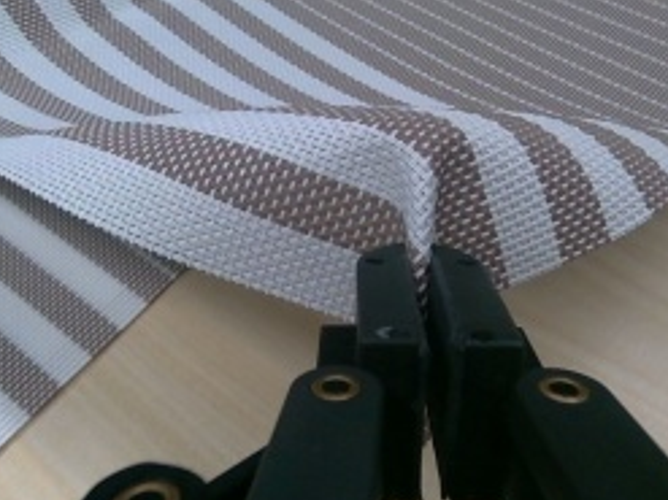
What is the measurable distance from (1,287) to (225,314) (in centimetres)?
7.5

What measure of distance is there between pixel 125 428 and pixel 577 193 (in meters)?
0.140

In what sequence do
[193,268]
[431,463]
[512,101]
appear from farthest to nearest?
[512,101]
[193,268]
[431,463]

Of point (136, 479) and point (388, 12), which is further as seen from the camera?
point (388, 12)

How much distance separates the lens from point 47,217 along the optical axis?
21.0 centimetres

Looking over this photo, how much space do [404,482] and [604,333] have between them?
0.119 metres

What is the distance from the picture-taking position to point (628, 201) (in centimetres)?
15.8

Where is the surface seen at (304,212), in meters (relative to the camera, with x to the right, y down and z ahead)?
(-0.007, -0.009, 0.142)

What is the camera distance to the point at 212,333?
183 mm

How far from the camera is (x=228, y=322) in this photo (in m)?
0.184

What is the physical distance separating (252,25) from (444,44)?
8.8 centimetres

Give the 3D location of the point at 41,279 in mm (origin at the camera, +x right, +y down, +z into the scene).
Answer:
(-96, 10, 196)

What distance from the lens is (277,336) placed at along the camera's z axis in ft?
0.593

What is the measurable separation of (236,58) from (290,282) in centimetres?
14.7

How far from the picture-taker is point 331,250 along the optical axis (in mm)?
142

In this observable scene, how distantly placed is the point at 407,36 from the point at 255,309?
0.147 m

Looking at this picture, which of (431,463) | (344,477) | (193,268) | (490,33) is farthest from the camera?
(490,33)

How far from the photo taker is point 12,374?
178 mm

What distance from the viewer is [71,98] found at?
24.5 centimetres

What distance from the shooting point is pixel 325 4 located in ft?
0.911

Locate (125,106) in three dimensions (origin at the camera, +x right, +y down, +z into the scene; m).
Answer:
(-0.084, -0.058, 0.240)

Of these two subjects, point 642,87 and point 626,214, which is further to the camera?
point 642,87

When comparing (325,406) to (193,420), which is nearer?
(325,406)
